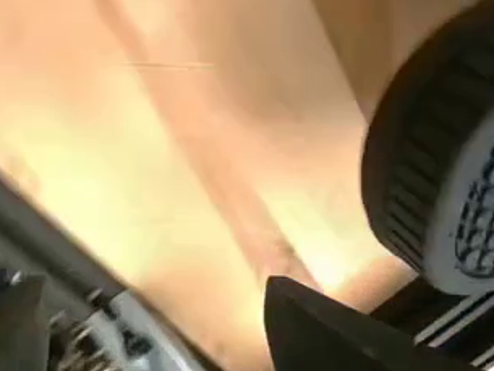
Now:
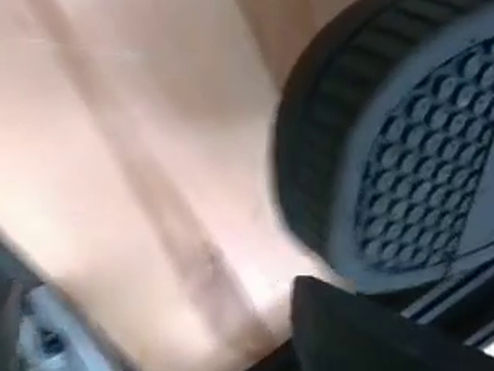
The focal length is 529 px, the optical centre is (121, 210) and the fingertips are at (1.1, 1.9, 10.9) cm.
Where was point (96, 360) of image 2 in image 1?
[178, 360]
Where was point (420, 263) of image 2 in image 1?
out of view
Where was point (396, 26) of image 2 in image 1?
out of view
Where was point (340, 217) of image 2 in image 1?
[443, 234]
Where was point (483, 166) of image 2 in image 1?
out of view
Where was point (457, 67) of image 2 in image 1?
out of view
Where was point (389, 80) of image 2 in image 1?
out of view
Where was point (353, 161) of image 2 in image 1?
[459, 183]
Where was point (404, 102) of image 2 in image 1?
out of view
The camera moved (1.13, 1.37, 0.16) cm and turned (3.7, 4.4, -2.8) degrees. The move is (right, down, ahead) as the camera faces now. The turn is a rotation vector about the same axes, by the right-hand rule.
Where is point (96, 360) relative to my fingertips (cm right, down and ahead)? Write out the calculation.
Same point in image 1: (178, 360)
Lens distortion: small
With the camera's turn undone = (178, 360) rotated by (-3.7, -4.4, 2.8) degrees = (130, 398)
Parallax in y = 398 - 360 = 38 px
Pixels from centre = 398 - 210 = 188 px
Depth = (focal length × move down - pixels from centre × move ahead) / parallax = (529 × 1.37 - 188 × 0.16) / 38 = (724.73 - 30.08) / 38 = 694.65 / 38 = 18.3 cm
Right of the camera = (x - centre x) × depth / focal length = (96 - 121) × 18.3 / 529 = -0.9 cm
Down from the camera = (y - centre y) × depth / focal length = (360 - 210) × 18.3 / 529 = 5.2 cm
Offset = (right, down, depth) - fingertips = (-0.9, 5.2, 18.3) - (1.1, 1.9, 10.9) = (-2.0, 3.3, 7.4) cm
Between the fingers? no
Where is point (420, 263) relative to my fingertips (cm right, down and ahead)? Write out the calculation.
Same point in image 1: out of view, so can't triangulate
Depth by eye ≈ 12.9 cm
Right of the camera = (x - centre x) × depth / focal length = (420 - 121) × 12.9 / 529 = 7.3 cm
Down from the camera = (y - centre y) × depth / focal length = (263 - 210) × 12.9 / 529 = 1.3 cm
Offset = (right, down, depth) - fingertips = (7.3, 1.3, 12.9) - (1.1, 1.9, 10.9) = (6.2, -0.6, 2.0) cm
Between the fingers? no
